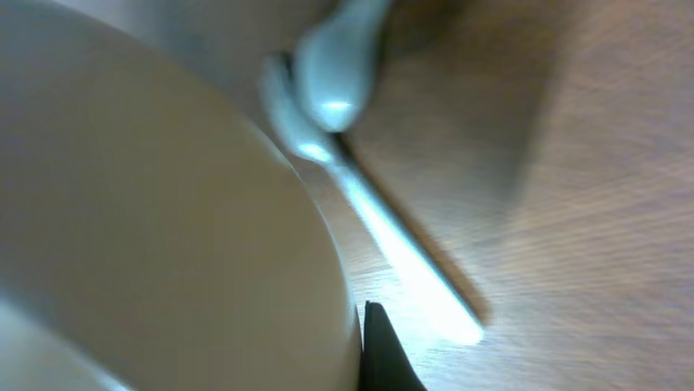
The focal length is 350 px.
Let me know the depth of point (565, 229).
11 centimeters
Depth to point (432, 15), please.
11 centimeters
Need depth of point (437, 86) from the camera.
12 centimeters
